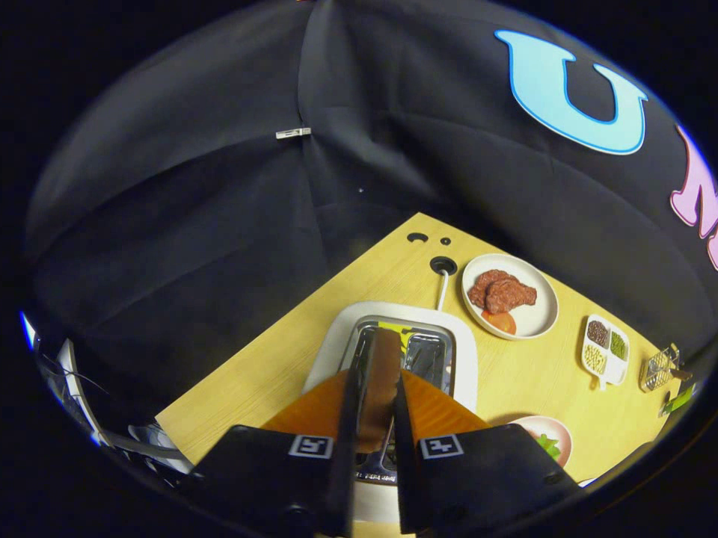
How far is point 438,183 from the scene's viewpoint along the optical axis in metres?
0.542

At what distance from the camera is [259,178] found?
574mm

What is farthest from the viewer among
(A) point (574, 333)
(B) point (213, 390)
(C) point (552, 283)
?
(C) point (552, 283)

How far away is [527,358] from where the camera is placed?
11.71 inches

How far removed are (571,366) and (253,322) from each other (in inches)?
34.31

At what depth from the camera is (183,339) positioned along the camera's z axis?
23.18 inches

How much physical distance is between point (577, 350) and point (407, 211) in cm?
58.2

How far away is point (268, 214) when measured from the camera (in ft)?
2.131

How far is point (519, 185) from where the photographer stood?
0.398 meters

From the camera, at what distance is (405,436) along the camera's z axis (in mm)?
69

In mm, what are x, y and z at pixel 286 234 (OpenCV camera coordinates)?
(-223, -122, 718)

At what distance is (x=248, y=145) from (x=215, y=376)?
581mm

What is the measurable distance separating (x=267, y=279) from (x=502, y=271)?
653 mm

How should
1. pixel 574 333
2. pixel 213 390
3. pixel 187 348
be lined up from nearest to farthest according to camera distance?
pixel 213 390 → pixel 574 333 → pixel 187 348

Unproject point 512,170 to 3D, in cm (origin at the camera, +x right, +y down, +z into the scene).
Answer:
(30.4, -23.5, 38.7)

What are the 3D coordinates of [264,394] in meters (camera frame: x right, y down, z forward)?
(-0.135, 0.195, 0.279)

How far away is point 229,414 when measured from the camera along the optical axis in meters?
0.248

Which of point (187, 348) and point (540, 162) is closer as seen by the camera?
point (540, 162)

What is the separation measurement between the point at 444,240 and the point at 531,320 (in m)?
0.277

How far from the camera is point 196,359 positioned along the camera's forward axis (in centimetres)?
63.0

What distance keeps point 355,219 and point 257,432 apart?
754 mm

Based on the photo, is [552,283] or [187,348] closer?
[552,283]

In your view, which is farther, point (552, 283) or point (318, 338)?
point (552, 283)
